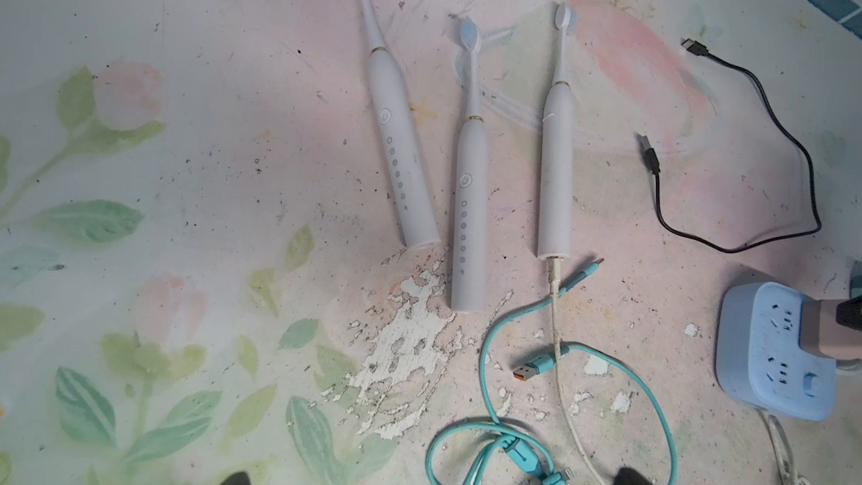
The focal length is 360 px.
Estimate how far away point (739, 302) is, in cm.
30.9
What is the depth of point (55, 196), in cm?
21.4
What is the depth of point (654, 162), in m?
0.316
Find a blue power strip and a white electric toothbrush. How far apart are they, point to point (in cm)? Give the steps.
Blue power strip: pixel (770, 375), depth ~ 29.1 cm
White electric toothbrush: pixel (557, 122), depth ~ 28.5 cm
Offset in the image plane ~ 25.4 cm
Depth offset = 29.1 - 28.5 = 0.6 cm
Total distance = sqrt(offset in the image plane**2 + depth offset**2) = sqrt(25.4**2 + 0.6**2) = 25.4 cm
